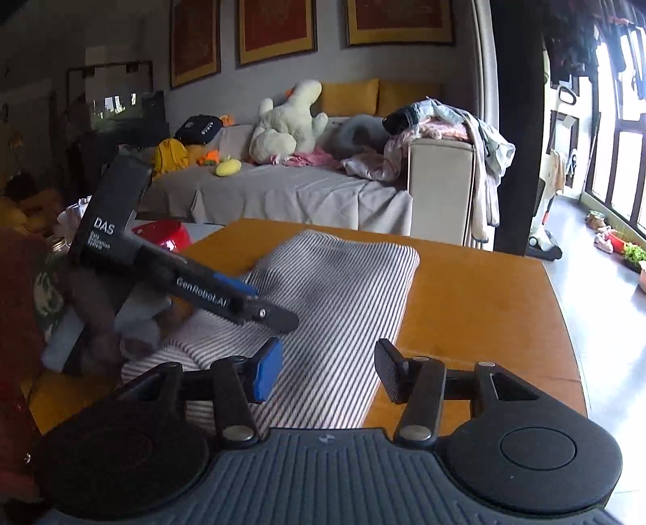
<question>Tell which is farther away: pixel (308, 299) or pixel (142, 89).</question>
<answer>Pixel (142, 89)</answer>
<question>distance from camera to pixel (345, 266)?</question>
<answer>1.1 ft</answer>
<question>Now find how far pixel (308, 299) is from pixel (317, 200).</question>
<answer>3.2 ft</answer>
<question>Report the depth value at pixel (317, 200).</question>
<answer>4.0 ft</answer>
<question>Between pixel (170, 122) and pixel (282, 135), what's closest to the camera?</question>
<answer>Pixel (282, 135)</answer>
<question>Along the viewing direction, how far away is pixel (521, 221)?</question>
<answer>4.4 ft</answer>
<question>I'm wondering how far pixel (521, 221) is from pixel (345, 266).</question>
<answer>4.8 ft</answer>
